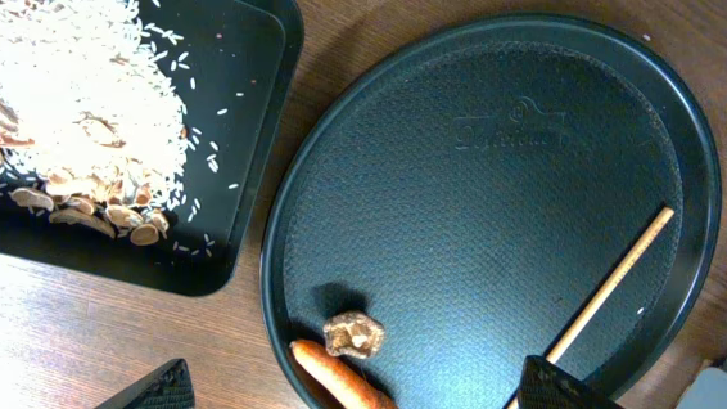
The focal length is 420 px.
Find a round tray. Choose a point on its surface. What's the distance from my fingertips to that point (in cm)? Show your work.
Where the fingertips would meet: pixel (354, 380), depth ~ 9.5 cm
Round tray: pixel (493, 162), depth ~ 30.4 cm
Forward = object depth - fingertip depth = 30.4 - 9.5 = 20.9 cm
Right of the fingertips ~ 9.9 cm
Down from the fingertips ~ -8.5 cm
Total distance = sqrt(forward**2 + right**2 + down**2) = sqrt(20.9**2 + 9.9**2 + (-8.5)**2) = 24.6 cm
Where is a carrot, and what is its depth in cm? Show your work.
Location: (371, 407)
Edges: (340, 403), (364, 380)
Span in the image = sqrt((364 - 340)**2 + (403 - 380)**2) = 33 px
Real span ~ 2.6 cm
Distance = focal length * real span / span in the image = 420 * 2.6 / 33 = 33.1 cm
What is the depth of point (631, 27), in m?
0.292
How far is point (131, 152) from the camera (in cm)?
25.9
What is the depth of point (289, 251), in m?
0.301
